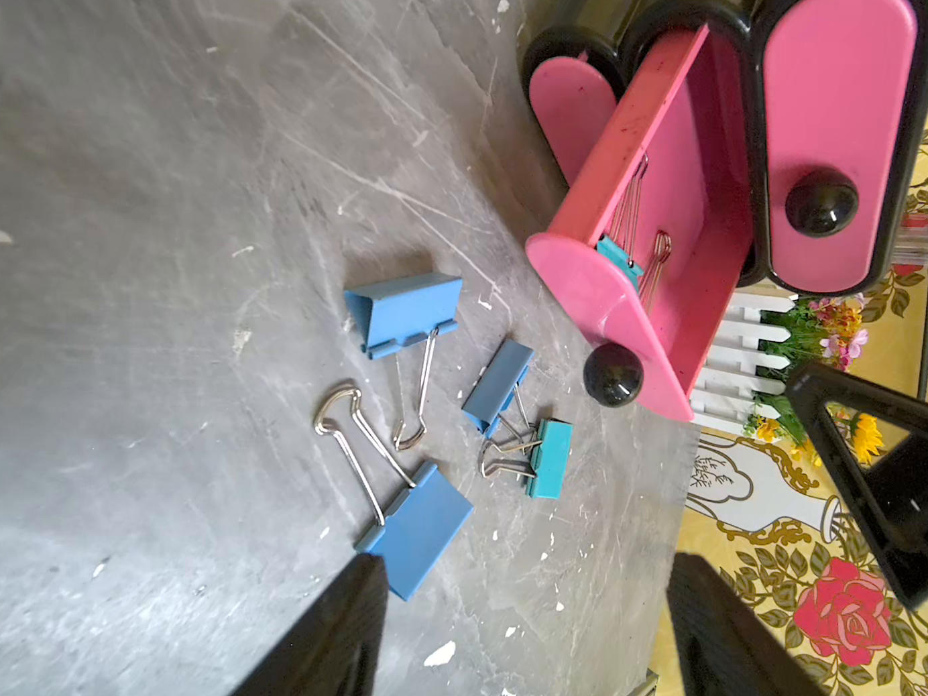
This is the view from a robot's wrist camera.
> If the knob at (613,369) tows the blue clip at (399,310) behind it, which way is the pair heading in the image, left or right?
right
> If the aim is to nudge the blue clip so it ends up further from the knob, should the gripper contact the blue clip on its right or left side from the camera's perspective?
right
